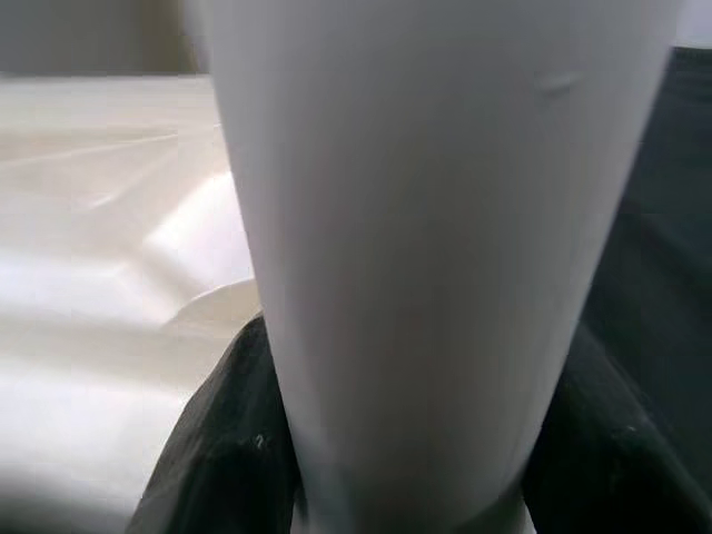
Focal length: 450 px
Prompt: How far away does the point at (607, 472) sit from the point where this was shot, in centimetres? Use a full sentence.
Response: The camera is separated from the point at (607, 472) by 5.4 cm.

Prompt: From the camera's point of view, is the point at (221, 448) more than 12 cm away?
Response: No.

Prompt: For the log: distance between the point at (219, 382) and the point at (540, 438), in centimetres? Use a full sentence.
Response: The straight-line distance between the point at (219, 382) and the point at (540, 438) is 4.4 cm.

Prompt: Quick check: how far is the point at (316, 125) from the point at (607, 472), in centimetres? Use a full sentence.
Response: The distance of the point at (316, 125) from the point at (607, 472) is about 5.4 cm.

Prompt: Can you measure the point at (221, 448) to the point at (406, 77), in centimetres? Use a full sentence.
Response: The distance separating the point at (221, 448) and the point at (406, 77) is roughly 4.8 cm.

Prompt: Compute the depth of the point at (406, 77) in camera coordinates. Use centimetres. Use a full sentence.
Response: The point at (406, 77) lies at roughly 4.5 cm from the camera.

